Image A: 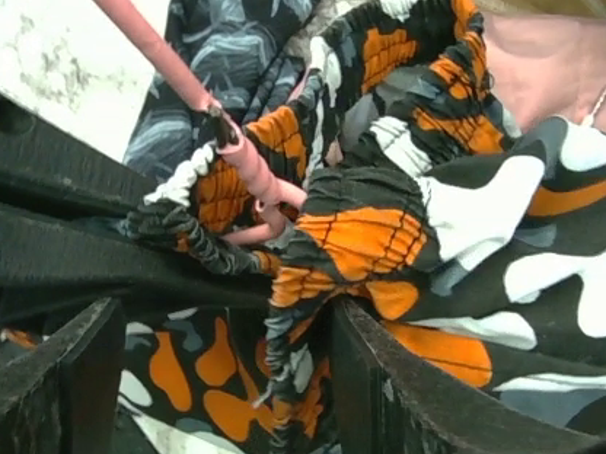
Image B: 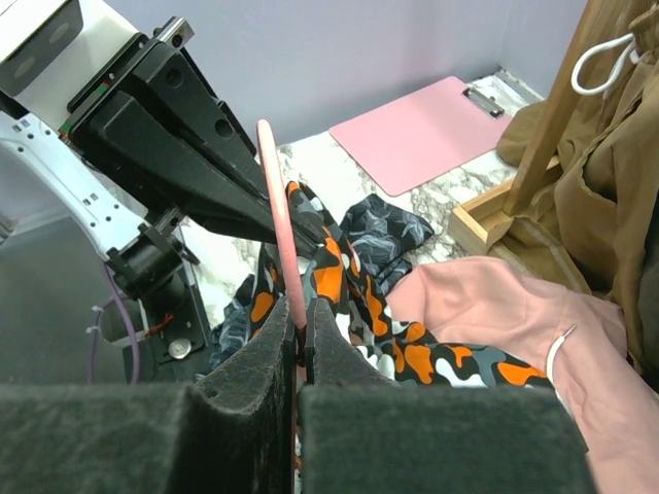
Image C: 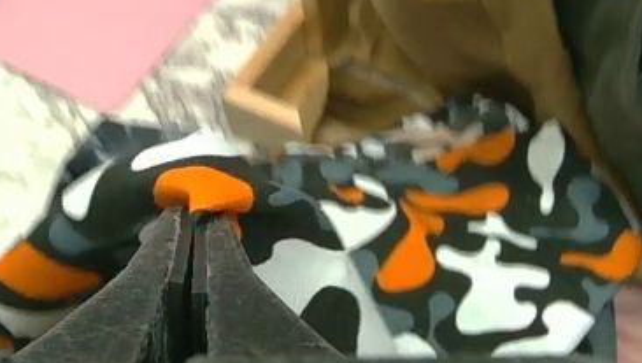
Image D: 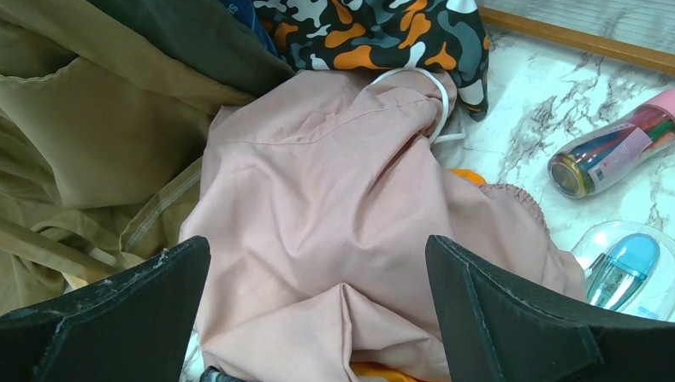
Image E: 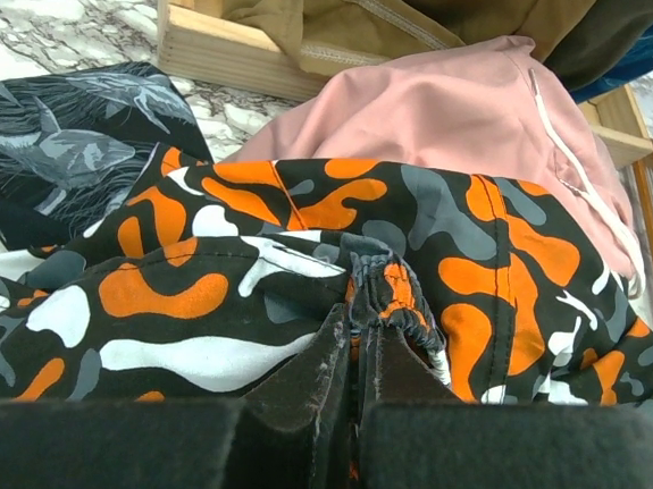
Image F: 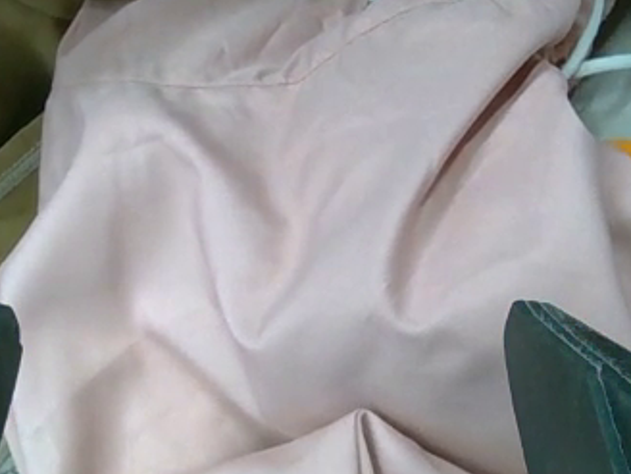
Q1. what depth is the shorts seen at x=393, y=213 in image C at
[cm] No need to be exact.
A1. 38

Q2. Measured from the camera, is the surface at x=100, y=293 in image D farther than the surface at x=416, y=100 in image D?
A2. No

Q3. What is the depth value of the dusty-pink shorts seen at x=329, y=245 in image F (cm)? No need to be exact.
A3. 26

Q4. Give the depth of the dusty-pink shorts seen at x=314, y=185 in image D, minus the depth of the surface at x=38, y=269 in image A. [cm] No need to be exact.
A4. 17

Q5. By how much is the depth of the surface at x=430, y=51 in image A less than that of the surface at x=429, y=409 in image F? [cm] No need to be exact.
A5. 6

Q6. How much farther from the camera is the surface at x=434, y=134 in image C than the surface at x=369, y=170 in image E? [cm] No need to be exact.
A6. 27

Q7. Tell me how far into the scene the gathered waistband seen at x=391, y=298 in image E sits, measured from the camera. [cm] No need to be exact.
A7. 13

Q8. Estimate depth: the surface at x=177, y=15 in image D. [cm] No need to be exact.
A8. 27

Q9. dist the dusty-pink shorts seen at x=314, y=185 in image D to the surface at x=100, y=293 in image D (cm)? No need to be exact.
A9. 22

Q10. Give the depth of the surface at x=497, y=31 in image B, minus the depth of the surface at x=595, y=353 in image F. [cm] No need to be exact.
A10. 81

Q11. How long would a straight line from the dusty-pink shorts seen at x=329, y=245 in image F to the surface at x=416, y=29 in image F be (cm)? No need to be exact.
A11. 9

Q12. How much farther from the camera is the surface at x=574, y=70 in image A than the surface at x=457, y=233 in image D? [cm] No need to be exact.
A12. 11

